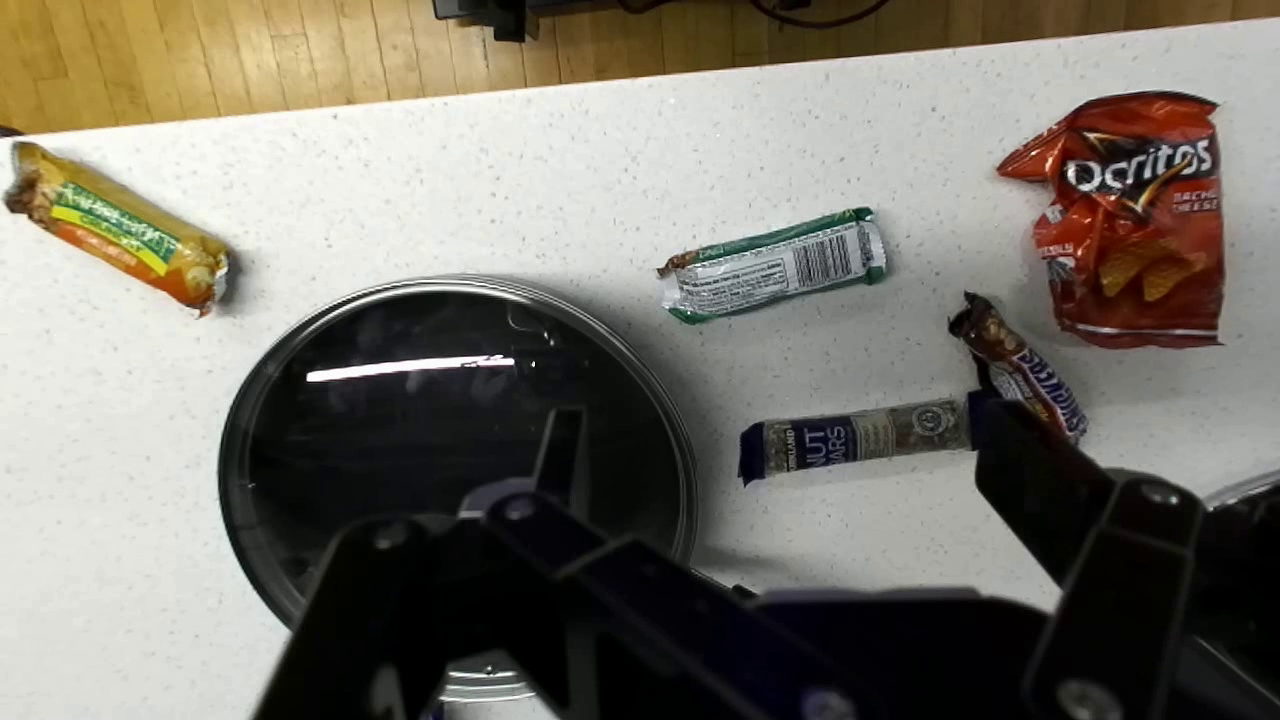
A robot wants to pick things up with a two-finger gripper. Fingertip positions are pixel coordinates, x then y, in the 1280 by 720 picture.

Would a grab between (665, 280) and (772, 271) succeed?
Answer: No

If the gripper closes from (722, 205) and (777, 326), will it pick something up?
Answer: Yes

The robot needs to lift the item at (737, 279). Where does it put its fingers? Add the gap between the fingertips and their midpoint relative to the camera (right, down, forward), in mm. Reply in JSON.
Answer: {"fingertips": [[756, 217], [776, 311]], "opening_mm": 60, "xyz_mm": [72, -52, 441]}

